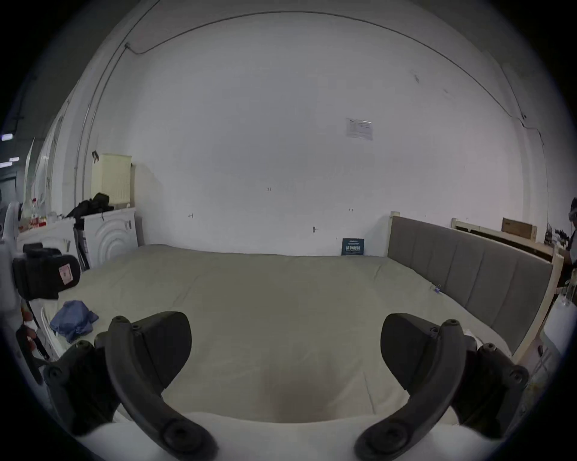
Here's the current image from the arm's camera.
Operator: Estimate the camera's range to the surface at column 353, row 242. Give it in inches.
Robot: 48.8 inches
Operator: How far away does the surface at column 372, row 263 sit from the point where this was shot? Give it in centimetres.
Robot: 100.8 centimetres
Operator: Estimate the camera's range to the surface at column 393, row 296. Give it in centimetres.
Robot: 60.1 centimetres
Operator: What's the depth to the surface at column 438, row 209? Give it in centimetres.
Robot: 116.3 centimetres
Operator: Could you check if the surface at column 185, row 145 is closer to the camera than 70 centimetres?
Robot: no
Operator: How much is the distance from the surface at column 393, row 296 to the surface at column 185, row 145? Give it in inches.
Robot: 67.0 inches
